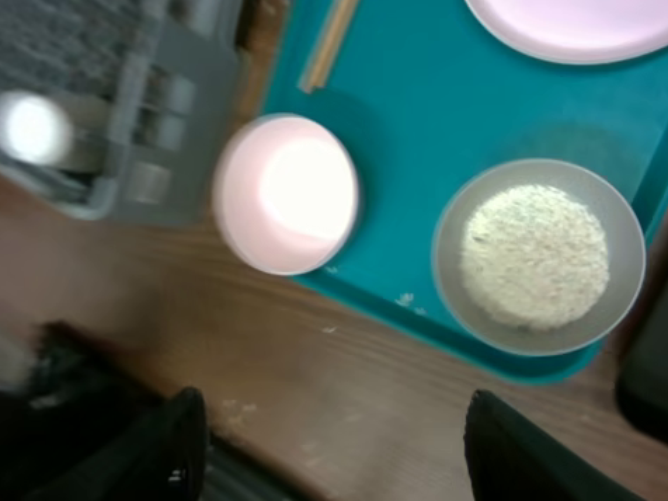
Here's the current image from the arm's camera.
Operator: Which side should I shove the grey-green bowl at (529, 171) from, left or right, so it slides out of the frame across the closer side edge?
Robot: left
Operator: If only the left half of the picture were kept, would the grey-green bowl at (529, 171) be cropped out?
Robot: yes
